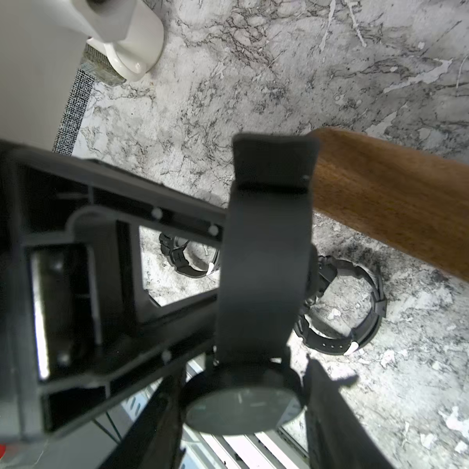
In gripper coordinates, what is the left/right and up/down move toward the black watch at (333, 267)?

Right 65 mm and down 27 mm.

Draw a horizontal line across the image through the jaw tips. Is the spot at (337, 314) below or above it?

Above.

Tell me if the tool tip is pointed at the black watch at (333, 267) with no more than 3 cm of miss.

Nope.

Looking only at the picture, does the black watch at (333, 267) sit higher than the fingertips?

Yep.

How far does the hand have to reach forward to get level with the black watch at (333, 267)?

105 mm.

